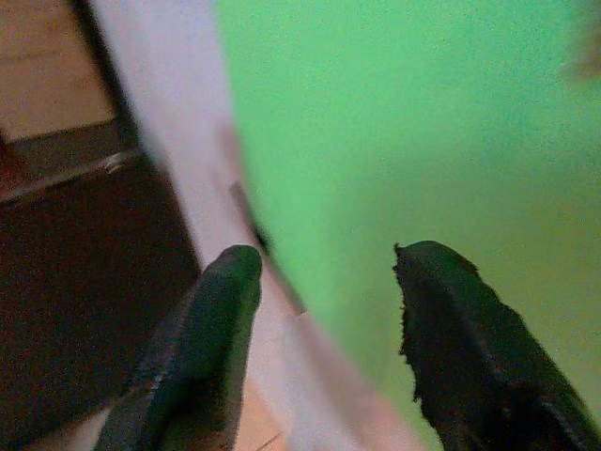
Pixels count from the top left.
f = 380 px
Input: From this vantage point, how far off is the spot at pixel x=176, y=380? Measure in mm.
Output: 57 mm
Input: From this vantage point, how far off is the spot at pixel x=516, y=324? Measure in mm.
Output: 67 mm
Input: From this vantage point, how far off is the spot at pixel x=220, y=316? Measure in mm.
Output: 68 mm
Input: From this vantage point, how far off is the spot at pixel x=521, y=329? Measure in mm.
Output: 66 mm
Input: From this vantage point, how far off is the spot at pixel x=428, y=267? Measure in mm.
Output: 82 mm
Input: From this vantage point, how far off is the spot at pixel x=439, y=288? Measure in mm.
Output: 77 mm
